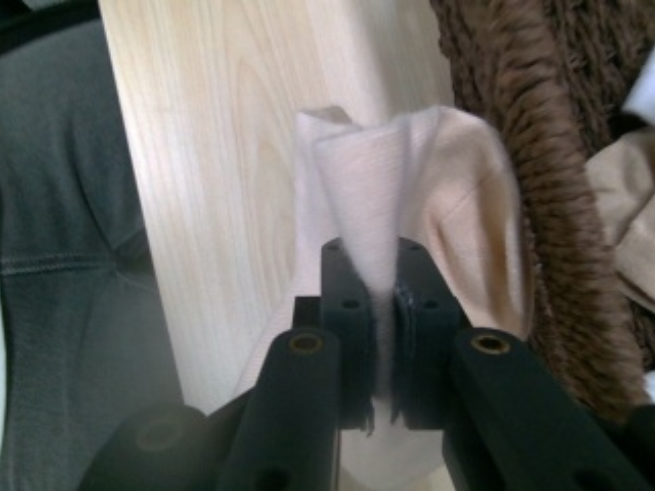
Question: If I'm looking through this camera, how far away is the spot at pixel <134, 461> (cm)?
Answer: ~5.2 centimetres.

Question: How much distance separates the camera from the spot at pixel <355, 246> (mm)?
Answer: ~96 millimetres.

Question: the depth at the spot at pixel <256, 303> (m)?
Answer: ~0.215 metres.

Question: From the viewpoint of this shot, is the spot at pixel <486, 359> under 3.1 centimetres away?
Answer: No.

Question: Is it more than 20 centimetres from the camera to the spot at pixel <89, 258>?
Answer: Yes.

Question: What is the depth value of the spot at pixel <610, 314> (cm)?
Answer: ~8.5 centimetres.

